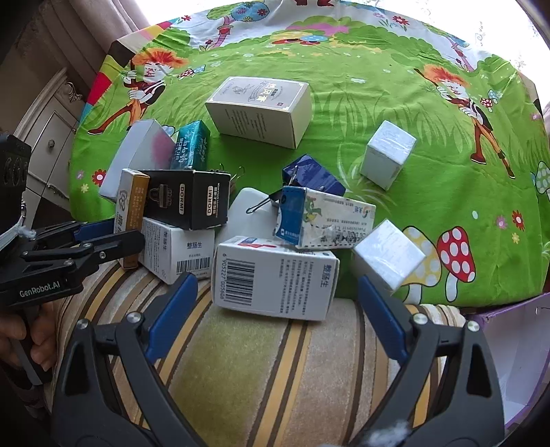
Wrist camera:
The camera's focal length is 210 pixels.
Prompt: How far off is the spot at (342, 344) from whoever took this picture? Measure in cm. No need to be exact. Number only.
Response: 10

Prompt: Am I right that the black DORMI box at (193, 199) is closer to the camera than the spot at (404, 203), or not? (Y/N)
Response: Y

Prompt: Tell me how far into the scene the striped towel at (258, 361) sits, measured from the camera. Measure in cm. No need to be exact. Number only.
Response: 9

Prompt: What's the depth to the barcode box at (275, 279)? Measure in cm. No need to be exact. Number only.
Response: 11

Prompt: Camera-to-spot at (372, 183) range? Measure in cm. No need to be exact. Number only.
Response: 19

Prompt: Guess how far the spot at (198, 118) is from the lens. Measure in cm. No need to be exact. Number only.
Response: 25

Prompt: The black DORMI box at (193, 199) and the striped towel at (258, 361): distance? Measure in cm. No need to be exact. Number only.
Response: 10

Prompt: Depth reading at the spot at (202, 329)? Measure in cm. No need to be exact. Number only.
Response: 11

